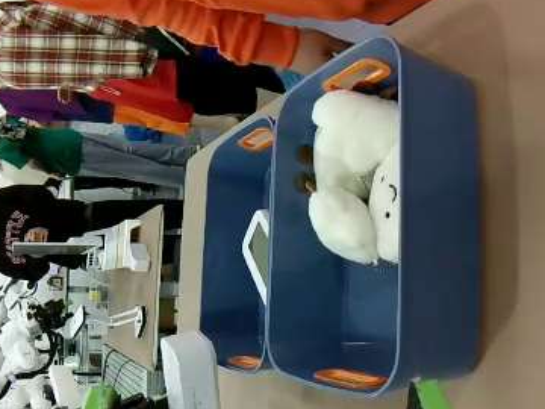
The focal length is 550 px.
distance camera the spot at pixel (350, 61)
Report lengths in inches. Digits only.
18.6
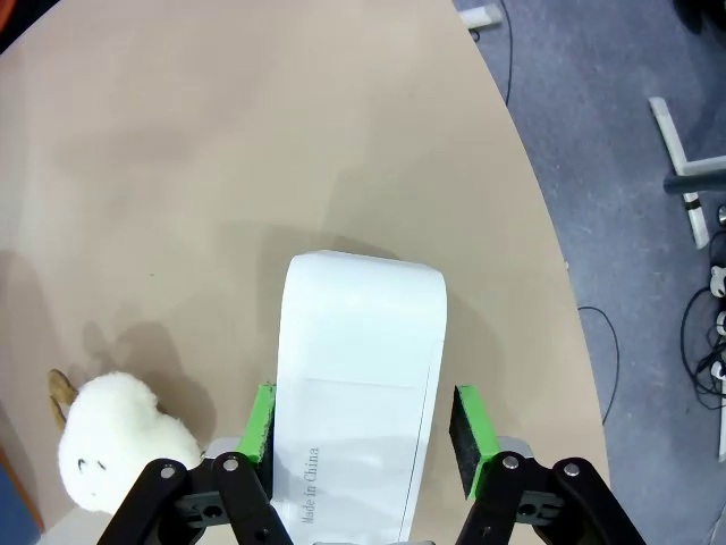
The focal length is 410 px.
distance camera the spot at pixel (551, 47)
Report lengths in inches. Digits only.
36.4
